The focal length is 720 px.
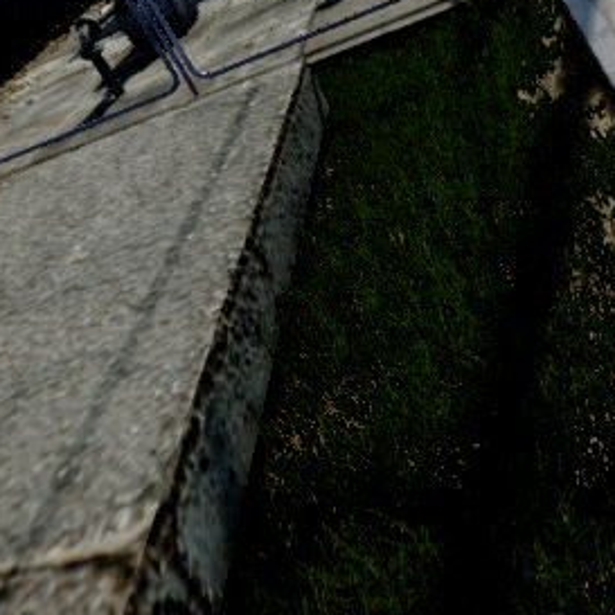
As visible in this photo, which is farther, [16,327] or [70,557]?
[16,327]

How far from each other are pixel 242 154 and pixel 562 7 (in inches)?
128

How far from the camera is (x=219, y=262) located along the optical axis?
157 inches

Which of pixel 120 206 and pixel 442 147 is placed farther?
pixel 120 206

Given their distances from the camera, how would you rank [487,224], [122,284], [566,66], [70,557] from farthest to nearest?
[566,66]
[122,284]
[487,224]
[70,557]

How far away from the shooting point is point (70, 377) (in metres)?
3.85

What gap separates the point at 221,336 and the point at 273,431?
50 cm

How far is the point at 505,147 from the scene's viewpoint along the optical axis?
4499 millimetres

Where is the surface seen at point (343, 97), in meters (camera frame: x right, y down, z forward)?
(0.33, -1.93, 6.37)

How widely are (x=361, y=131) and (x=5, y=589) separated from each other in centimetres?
388

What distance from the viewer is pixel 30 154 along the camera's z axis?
9386 millimetres

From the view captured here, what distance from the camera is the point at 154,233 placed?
183 inches

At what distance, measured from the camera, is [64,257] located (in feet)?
16.4

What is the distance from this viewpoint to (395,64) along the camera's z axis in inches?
243

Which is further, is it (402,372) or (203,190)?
(203,190)

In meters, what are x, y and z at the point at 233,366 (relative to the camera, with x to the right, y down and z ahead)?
(-0.34, 0.24, 3.62)

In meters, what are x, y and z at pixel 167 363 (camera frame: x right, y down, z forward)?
(-0.63, 0.22, 3.53)

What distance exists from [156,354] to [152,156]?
2601mm

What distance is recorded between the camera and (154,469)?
120 inches

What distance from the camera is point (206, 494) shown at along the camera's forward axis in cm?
319

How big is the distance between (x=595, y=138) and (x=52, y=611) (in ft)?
11.4

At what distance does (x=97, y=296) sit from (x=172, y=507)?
1.76 m

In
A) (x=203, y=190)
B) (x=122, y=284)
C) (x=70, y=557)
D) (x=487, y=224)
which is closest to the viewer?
(x=70, y=557)
